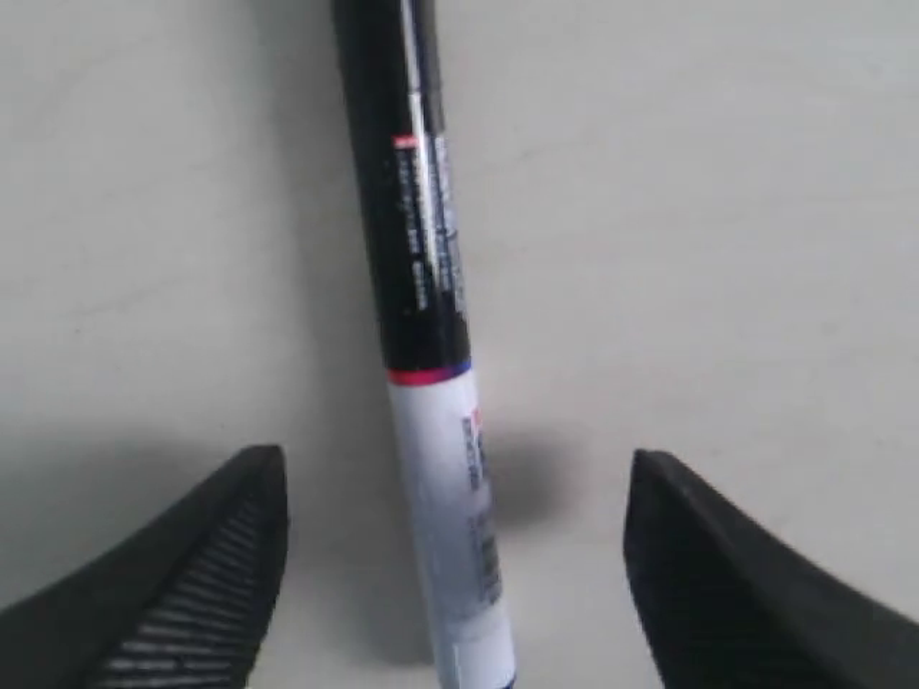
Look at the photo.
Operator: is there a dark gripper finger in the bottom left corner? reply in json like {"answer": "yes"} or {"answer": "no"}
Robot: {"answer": "yes"}
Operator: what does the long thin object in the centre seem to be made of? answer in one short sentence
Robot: it seems to be made of plastic.
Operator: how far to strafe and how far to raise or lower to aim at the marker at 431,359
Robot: Left: 0.2 inches, up: 1.0 inches.
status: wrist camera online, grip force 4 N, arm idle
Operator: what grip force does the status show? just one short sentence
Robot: the grip force is 4 N.
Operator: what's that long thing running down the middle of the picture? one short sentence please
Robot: it looks like a marker pen.
